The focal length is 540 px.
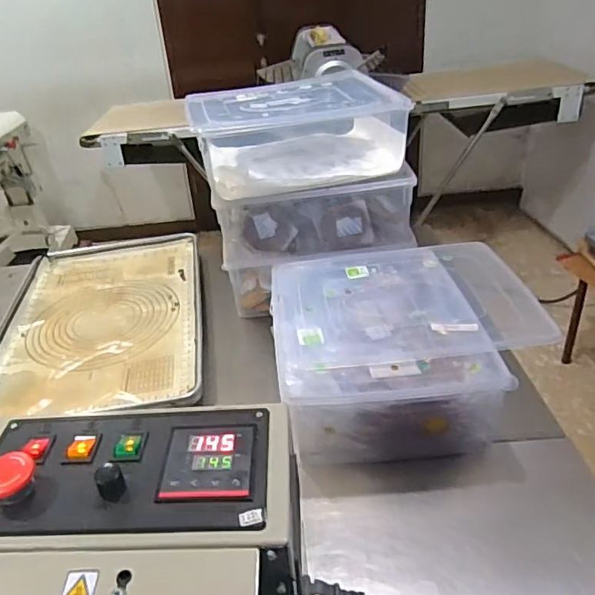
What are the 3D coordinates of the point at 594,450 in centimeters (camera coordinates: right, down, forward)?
(83.6, 43.1, 163.5)

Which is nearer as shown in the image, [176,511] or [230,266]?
[176,511]

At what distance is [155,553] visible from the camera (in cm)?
36.0

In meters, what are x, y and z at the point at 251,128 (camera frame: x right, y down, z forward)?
(-0.075, -0.274, 0.851)

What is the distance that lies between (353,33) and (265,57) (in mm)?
436

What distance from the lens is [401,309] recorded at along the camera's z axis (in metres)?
0.811

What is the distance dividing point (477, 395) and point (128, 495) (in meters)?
0.453

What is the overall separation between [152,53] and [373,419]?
7.906 feet

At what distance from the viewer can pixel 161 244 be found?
1297 millimetres

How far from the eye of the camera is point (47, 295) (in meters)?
1.140

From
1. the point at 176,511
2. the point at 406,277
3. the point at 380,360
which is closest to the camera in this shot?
the point at 176,511

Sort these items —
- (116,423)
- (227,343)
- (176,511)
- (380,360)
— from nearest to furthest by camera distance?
(176,511) → (116,423) → (380,360) → (227,343)

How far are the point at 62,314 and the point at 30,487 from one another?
0.742 metres

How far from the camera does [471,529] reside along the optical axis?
0.667 m

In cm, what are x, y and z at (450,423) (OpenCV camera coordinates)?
(19.3, 16.0, 71.6)

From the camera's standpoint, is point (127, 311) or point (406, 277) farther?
point (127, 311)

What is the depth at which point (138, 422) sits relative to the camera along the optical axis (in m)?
0.455

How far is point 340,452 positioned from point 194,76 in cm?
231.7

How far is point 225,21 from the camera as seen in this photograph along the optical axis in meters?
2.455

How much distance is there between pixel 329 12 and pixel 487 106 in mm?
936

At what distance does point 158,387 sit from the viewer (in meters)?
0.871

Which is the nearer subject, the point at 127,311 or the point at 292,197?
the point at 292,197

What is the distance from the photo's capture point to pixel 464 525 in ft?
2.206
